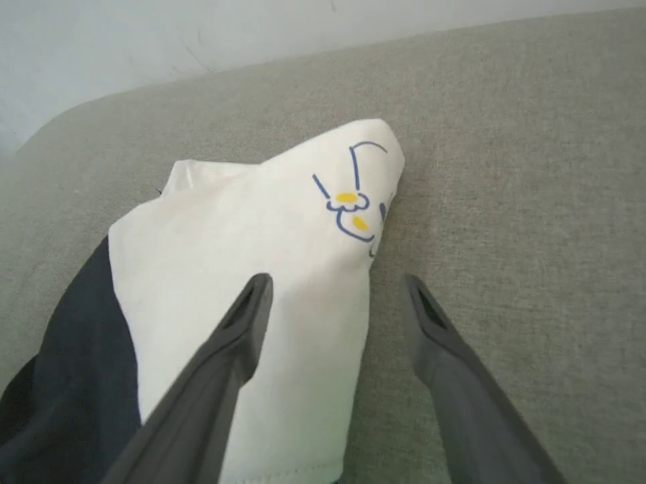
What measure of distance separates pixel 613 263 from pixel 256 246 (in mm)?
153

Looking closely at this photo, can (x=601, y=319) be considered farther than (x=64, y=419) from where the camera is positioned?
No

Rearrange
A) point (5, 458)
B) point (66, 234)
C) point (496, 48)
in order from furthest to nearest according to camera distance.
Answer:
point (66, 234) → point (496, 48) → point (5, 458)

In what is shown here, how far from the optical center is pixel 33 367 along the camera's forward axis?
204 millimetres

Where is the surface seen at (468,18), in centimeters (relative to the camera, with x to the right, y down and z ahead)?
(17.2, -26.7, 38.1)

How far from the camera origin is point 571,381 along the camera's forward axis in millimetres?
117

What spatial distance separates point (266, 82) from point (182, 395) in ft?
1.029

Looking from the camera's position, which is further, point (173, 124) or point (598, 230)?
point (173, 124)

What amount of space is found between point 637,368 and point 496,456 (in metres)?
0.103

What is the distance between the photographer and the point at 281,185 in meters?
0.167

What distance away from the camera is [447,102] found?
0.704 feet

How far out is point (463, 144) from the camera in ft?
0.622

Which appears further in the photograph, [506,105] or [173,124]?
[173,124]

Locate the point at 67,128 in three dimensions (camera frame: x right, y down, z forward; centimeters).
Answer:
(-34.3, -15.3, 44.6)

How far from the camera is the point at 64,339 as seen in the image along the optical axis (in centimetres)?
19.9

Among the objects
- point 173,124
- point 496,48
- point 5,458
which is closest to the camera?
point 5,458

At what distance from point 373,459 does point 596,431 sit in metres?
0.080

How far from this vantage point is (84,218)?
280 mm

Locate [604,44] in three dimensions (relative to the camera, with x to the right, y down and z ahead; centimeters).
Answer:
(18.8, -13.3, 20.6)

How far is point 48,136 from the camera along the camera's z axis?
0.453 metres

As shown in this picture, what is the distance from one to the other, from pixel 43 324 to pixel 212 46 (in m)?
0.479

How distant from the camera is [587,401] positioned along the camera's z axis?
0.113 metres

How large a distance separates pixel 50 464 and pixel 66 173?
290mm
